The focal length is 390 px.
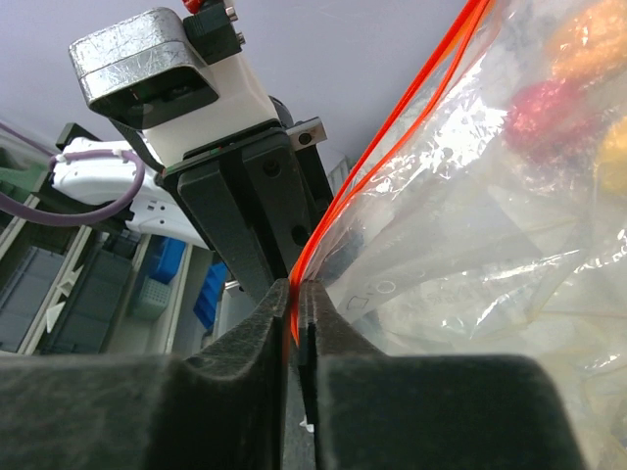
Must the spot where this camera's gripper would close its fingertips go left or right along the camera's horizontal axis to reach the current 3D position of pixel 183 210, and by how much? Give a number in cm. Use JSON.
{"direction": "left", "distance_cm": 5.6}

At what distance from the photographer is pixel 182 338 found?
2.65m

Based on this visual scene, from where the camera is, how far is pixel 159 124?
0.554 feet

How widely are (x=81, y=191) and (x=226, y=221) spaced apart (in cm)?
31.6

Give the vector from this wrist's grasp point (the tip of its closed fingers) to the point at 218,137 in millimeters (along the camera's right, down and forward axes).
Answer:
(-38, -64, 29)

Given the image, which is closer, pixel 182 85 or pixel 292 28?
pixel 182 85

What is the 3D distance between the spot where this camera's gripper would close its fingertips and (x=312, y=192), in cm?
7.5

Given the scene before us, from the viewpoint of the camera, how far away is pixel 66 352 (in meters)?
1.56

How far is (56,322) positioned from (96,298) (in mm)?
195

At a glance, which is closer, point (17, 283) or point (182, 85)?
point (182, 85)

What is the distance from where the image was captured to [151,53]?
0.13 meters

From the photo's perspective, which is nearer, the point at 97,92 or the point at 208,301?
the point at 97,92

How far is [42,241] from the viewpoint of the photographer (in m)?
1.88

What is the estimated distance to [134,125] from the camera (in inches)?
6.46

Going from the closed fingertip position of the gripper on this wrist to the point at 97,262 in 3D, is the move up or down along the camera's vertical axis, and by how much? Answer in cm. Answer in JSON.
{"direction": "down", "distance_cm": 10.9}

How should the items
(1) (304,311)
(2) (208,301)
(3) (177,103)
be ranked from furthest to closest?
(2) (208,301), (3) (177,103), (1) (304,311)

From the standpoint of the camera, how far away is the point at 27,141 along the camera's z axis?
0.69 m

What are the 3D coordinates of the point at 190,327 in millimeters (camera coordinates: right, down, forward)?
(-889, 646, 2741)

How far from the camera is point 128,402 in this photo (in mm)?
32

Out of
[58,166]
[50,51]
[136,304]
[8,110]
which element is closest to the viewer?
[58,166]

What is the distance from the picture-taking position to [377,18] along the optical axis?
0.60m

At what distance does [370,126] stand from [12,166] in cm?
215.9

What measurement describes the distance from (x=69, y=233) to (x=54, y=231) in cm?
6.6

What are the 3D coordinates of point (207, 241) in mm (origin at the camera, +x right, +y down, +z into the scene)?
(-55, 2, 195)

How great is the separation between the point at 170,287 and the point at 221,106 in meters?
2.48

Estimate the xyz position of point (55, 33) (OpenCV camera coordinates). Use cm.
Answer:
(-39.0, -30.4, 57.1)

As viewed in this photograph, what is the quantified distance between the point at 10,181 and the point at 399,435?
252.7cm
